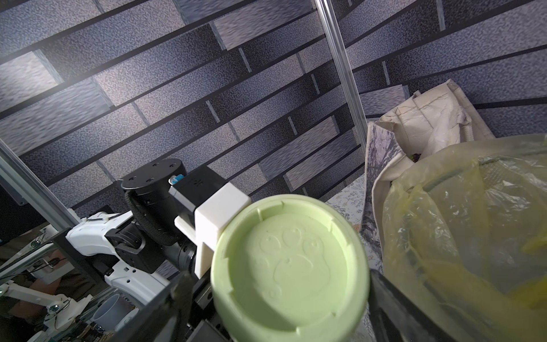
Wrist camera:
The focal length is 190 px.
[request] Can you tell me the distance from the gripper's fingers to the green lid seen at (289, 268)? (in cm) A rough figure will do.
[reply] 1 centimeter.
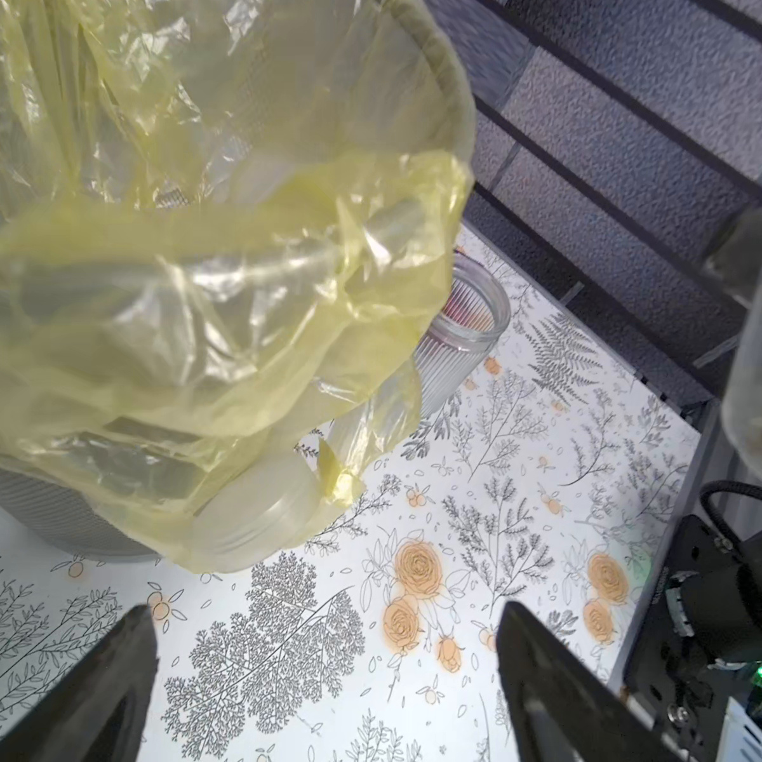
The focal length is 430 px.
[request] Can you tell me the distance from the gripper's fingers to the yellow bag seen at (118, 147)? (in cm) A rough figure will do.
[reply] 23 centimeters.
